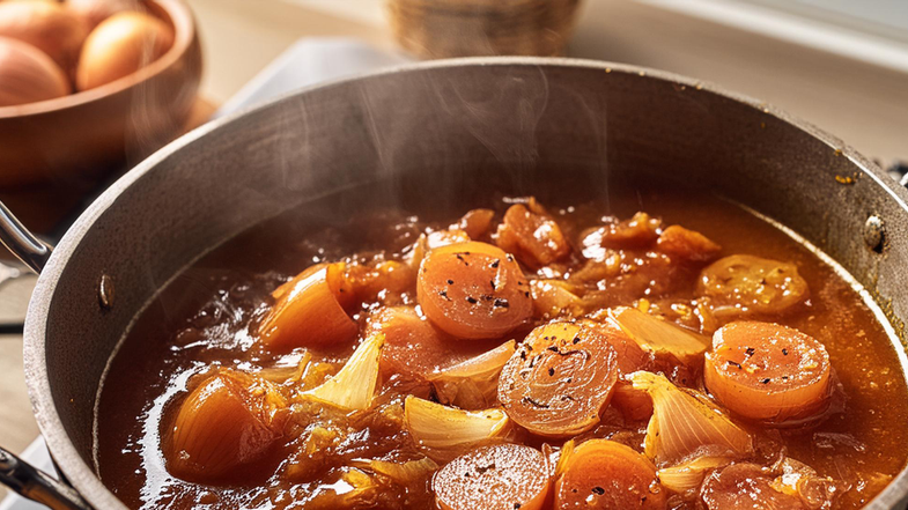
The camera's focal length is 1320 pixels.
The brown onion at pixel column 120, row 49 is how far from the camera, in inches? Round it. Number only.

27

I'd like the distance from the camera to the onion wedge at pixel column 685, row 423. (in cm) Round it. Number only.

42

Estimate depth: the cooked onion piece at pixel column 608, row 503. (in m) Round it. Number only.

0.40

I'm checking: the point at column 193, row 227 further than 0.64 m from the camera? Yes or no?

No

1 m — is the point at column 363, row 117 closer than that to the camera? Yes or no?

Yes

